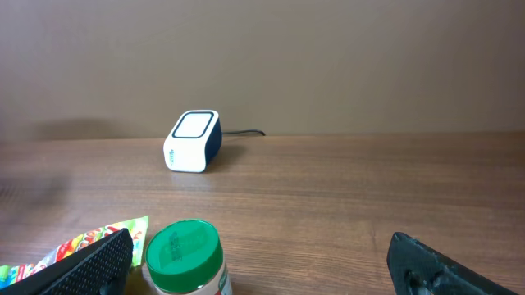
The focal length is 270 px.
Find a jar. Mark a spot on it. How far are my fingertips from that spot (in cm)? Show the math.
Where the fingertips would meet: at (259, 244), depth: about 9.5 cm
Jar: at (184, 255), depth: about 22.3 cm
Ahead = object depth - fingertip depth = 22.3 - 9.5 = 12.8 cm
Right of the fingertips: about -6.3 cm
Down from the fingertips: about 5.7 cm
Total distance = sqrt(ahead^2 + right^2 + down^2) = sqrt(12.8^2 + (-6.3)^2 + 5.7^2) = 15.4 cm
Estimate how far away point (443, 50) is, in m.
0.505
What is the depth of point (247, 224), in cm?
37.4
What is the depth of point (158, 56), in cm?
60.8
